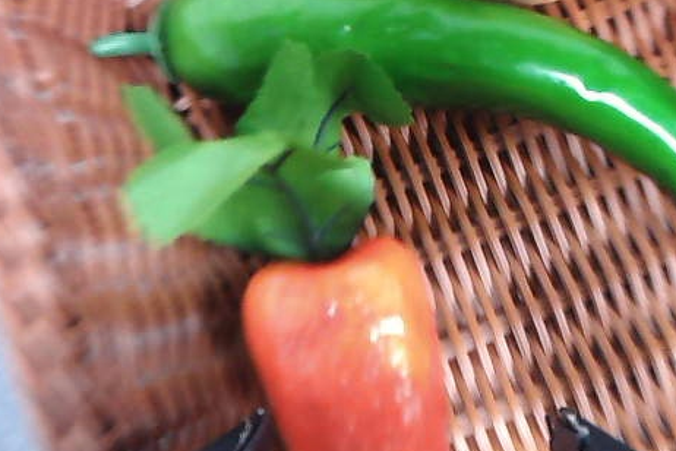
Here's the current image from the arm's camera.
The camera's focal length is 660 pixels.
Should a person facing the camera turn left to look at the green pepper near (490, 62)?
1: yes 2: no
1: yes
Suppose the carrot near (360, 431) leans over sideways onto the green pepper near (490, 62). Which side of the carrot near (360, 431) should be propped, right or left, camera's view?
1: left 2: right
2: right
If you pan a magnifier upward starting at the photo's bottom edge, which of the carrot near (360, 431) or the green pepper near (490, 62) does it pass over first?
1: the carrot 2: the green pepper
1: the carrot
